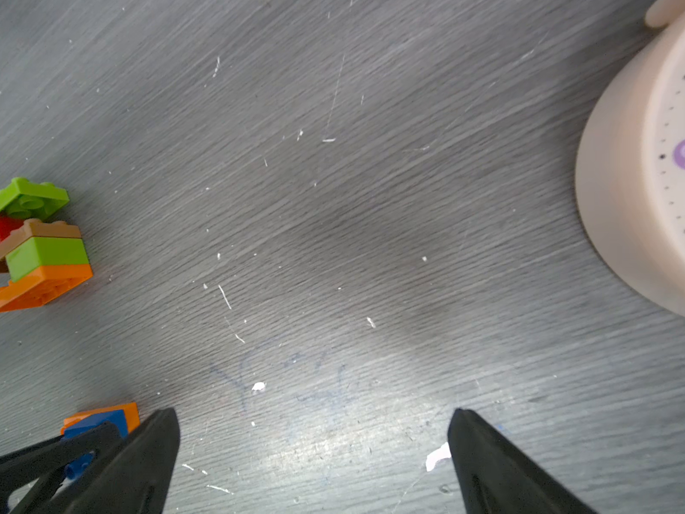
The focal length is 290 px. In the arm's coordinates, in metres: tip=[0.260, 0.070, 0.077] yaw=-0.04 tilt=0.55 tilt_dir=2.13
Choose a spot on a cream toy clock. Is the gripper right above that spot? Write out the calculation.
Cream toy clock: pixel (661, 155)
Spot straight below the gripper: (363, 355)
Gap right in the picture ≈ 0.105 m
Gap up in the picture ≈ 0.083 m
Picture right, in the arm's axes = (cos(yaw), sin(yaw)) = (cos(-0.04), sin(-0.04)) = (0.999, -0.040)
Picture up, in the arm's axes = (-sin(yaw), cos(yaw)) = (0.040, 0.999)
Move = gap right · picture right + gap up · picture up = 0.105 · (0.999, -0.040) + 0.083 · (0.040, 0.999) = (0.108, 0.079) m
New position = tip + move = (0.260, 0.070) + (0.108, 0.079) = (0.368, 0.149) m
Distance to move = √(0.108² + 0.079²) = 0.134 m
Lined up (within 0.02 m)? 0.134 ≥ 0.02, so no
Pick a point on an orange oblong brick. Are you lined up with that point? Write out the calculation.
Orange oblong brick: pixel (50, 281)
Spot straight below the gripper: (363, 355)
Gap right in the picture ≈ -0.207 m
Gap up in the picture ≈ 0.033 m
Picture right, in the arm's axes = (cos(yaw), sin(yaw)) = (cos(-0.04), sin(-0.04)) = (0.999, -0.040)
Picture up, in the arm's axes = (-sin(yaw), cos(yaw)) = (0.040, 0.999)
Move = gap right · picture right + gap up · picture up = -0.207 · (0.999, -0.040) + 0.033 · (0.040, 0.999) = (-0.205, 0.041) m
New position = tip + move = (0.260, 0.070) + (-0.205, 0.041) = (0.055, 0.111) m
Distance to move = √((-0.205)² + 0.041²) = 0.209 m
Lined up (within 0.02 m)? 0.209 ≥ 0.02, so no
